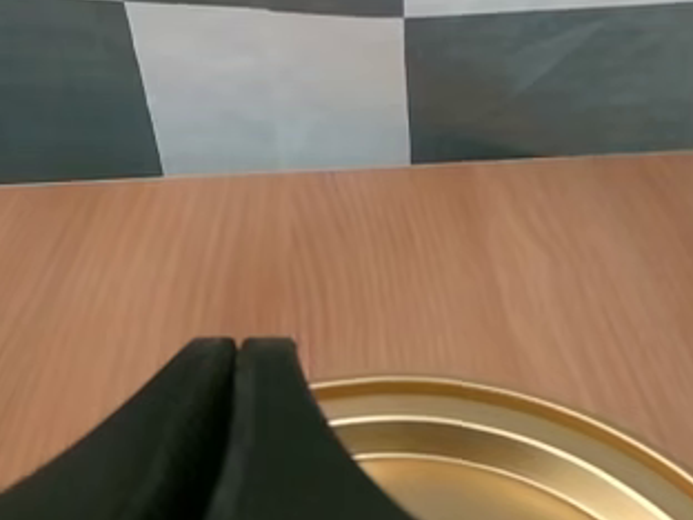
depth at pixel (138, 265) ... 403 mm.
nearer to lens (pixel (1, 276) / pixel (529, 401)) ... Pixel (529, 401).
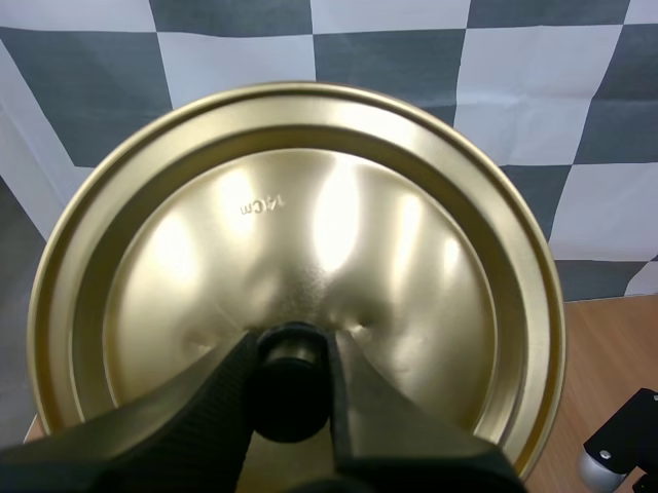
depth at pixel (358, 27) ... 394 mm.
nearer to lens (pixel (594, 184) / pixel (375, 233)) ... Pixel (375, 233).
